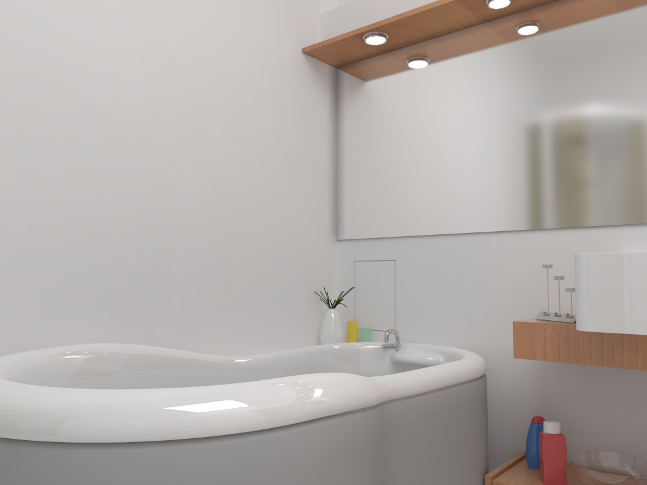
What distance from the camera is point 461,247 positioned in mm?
2395

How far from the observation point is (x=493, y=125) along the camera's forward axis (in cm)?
232

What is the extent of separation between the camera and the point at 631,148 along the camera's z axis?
1983mm

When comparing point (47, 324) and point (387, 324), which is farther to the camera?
point (387, 324)

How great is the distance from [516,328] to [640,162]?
742mm

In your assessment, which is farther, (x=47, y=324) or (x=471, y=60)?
(x=471, y=60)

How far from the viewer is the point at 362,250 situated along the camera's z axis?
273 centimetres

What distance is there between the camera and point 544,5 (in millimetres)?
2206

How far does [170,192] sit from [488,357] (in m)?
1.42

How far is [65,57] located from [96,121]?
22 cm

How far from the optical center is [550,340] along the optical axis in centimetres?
179

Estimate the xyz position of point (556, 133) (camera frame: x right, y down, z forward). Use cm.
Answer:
(90, -42, 215)

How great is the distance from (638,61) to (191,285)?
1.81 metres

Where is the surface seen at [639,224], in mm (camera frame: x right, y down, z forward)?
(1108, -63, 1964)

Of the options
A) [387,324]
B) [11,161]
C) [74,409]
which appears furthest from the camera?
[387,324]

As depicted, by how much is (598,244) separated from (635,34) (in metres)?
0.76

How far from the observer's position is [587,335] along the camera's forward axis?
5.65 ft

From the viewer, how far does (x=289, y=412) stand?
1.05 meters

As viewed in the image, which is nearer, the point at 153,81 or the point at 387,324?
the point at 153,81

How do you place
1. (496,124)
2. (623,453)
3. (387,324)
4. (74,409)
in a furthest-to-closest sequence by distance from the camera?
(387,324)
(496,124)
(623,453)
(74,409)

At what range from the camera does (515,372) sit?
222cm

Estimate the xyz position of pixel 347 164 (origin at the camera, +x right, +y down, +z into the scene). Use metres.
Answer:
(0.12, -0.39, 2.80)

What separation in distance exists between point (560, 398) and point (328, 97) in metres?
1.73
